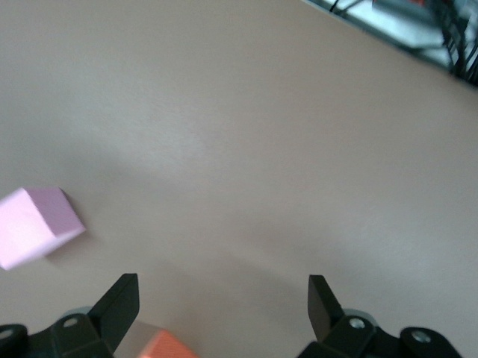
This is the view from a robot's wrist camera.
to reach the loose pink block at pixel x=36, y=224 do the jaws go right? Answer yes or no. no
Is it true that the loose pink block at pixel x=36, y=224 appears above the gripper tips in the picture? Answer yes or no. yes
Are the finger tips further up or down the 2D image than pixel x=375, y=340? up
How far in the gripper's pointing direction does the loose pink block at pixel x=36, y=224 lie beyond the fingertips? 133 mm
